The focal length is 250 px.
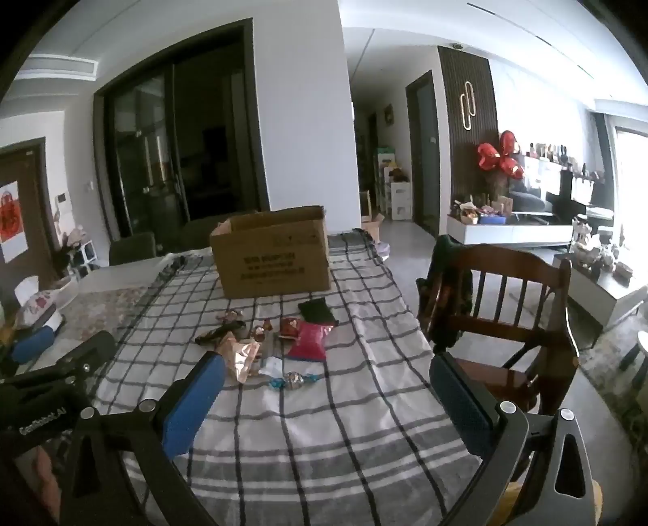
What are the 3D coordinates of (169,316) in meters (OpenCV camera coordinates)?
(-0.352, 0.083, 0.469)

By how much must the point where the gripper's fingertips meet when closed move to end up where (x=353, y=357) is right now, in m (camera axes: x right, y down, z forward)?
(0.034, 0.073, 0.203)

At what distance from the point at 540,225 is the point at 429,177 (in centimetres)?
156.6

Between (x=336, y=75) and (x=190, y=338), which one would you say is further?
(x=336, y=75)

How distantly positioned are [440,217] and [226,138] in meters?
2.331

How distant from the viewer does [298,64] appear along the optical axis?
113.4 centimetres

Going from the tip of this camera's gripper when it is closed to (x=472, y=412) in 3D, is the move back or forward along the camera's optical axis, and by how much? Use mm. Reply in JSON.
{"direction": "back", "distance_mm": 64}

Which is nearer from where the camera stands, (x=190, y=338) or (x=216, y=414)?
(x=216, y=414)

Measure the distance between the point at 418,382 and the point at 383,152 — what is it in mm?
4219

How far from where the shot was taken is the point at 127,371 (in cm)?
31.0

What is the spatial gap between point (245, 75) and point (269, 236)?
1463 mm

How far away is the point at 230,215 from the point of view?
945 millimetres

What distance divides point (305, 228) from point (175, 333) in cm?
32.3

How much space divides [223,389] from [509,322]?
5.683ft

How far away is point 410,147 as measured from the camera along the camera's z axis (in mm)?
3076

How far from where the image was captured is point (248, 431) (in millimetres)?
235

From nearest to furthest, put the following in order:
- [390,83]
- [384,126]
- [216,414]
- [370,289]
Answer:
[216,414] < [370,289] < [390,83] < [384,126]

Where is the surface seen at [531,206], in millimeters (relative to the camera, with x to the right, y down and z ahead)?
(2515, -885, 2224)

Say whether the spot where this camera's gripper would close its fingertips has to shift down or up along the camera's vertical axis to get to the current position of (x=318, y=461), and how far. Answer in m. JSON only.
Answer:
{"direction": "down", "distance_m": 0.147}

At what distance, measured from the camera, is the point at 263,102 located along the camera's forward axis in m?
1.244

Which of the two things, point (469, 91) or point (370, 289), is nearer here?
point (370, 289)

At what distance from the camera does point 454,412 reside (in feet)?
0.248

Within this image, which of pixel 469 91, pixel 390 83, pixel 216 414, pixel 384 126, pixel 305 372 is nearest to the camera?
pixel 216 414

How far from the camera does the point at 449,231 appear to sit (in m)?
2.350

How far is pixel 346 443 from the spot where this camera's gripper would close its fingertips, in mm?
163

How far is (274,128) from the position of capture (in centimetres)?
132.9

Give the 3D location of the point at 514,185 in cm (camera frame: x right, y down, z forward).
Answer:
(212.4, -105.9, 210.7)
